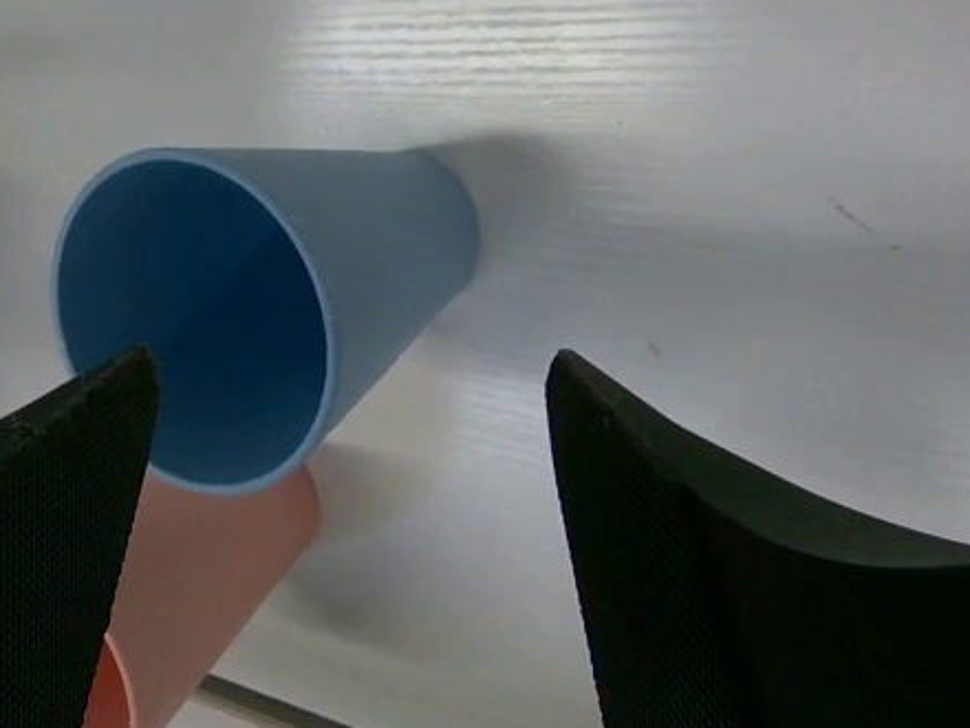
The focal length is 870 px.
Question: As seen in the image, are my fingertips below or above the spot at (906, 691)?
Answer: above

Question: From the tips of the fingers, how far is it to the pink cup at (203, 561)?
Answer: 17.4 cm

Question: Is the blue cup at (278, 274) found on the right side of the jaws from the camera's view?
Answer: no

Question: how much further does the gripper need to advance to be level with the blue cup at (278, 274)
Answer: 9.8 cm

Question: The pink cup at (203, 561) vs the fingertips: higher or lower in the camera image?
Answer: lower

